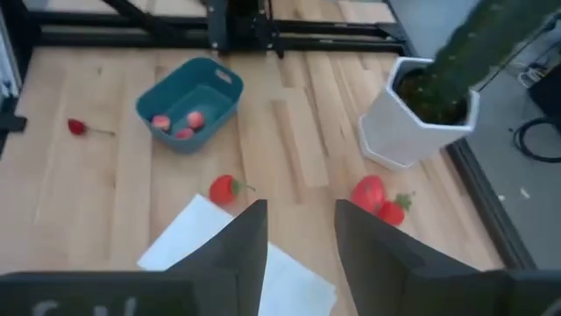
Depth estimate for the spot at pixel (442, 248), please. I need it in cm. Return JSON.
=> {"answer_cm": 44.1}
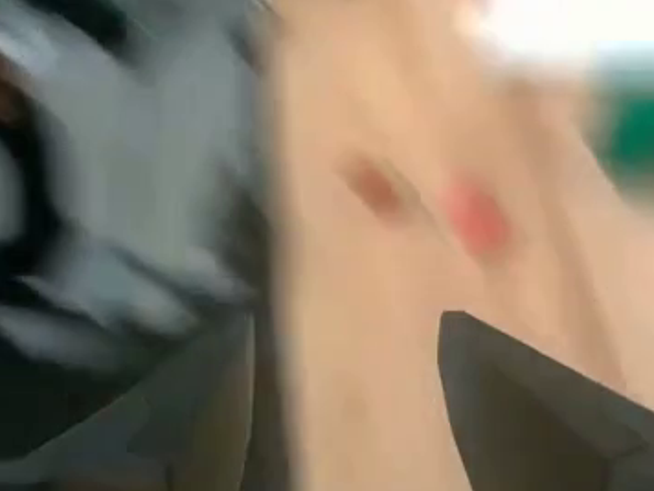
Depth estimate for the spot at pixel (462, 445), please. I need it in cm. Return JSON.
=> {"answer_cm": 9.9}
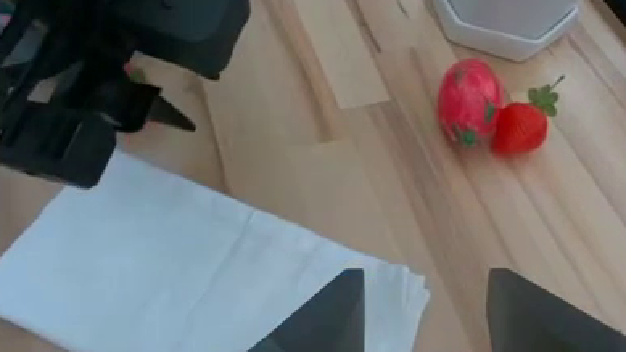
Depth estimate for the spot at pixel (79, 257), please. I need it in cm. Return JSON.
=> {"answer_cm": 32.5}
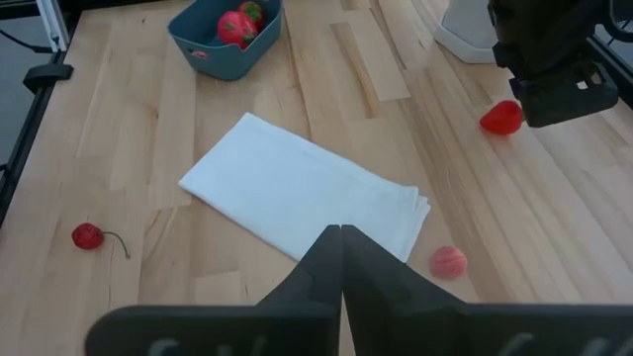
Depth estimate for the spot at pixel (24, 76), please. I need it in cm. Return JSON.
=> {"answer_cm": 45.5}
